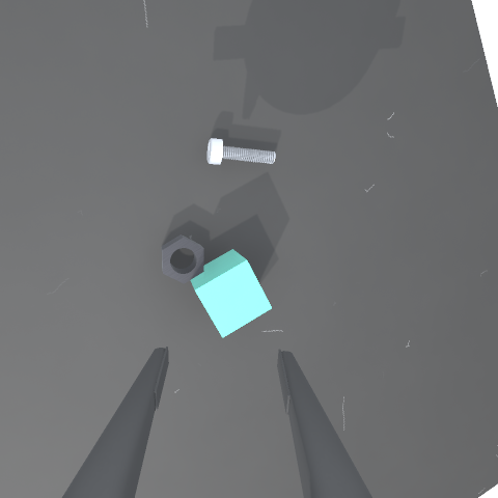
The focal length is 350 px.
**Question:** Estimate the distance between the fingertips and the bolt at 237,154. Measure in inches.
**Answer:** 5.7

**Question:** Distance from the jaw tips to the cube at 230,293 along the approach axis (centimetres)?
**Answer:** 9.7

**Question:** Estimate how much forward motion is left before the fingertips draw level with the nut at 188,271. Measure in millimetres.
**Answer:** 117

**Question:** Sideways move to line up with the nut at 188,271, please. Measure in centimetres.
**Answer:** left 2.4

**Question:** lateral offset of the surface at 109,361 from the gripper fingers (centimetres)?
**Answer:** left 7.8

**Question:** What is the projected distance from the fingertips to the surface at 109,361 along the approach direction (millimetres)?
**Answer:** 104

